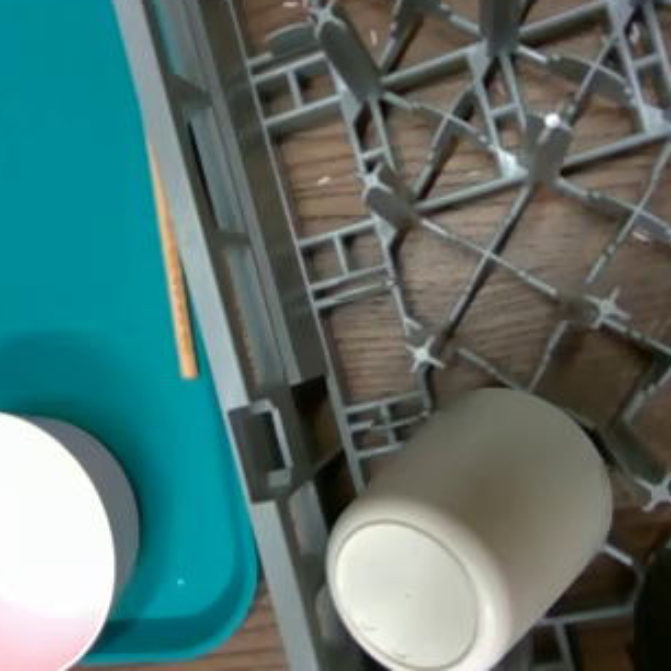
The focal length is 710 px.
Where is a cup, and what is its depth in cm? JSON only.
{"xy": [468, 536], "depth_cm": 18.2}
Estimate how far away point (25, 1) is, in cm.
34.2
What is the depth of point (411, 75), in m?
0.281
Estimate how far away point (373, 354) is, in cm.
30.1
